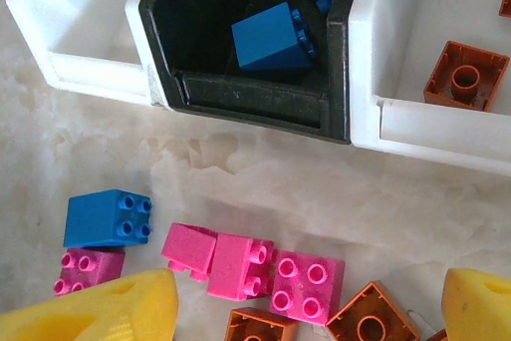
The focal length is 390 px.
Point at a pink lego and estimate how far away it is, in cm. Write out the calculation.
Location: (87, 268)
Endpoints: (61, 272), (121, 272)
Size in pixels = 121 - 61 = 60 px
Physical size: about 3.7 cm
Depth = focal length * physical size / size in pixels = 390 * 3.7 / 60 = 24.1 cm
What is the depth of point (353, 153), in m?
0.231
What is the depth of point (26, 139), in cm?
33.0
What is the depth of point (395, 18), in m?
0.196
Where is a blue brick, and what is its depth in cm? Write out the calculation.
Location: (112, 216)
Endpoints: (67, 218), (148, 218)
Size in pixels = 148 - 67 = 81 px
Physical size: about 4.9 cm
Depth = focal length * physical size / size in pixels = 390 * 4.9 / 81 = 23.6 cm
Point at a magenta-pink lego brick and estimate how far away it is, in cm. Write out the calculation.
Location: (309, 281)
Endpoints: (274, 283), (339, 294)
Size in pixels = sqrt((339 - 274)^2 + (294 - 283)^2) = 66 px
Physical size: about 3.4 cm
Depth = focal length * physical size / size in pixels = 390 * 3.4 / 66 = 20.1 cm
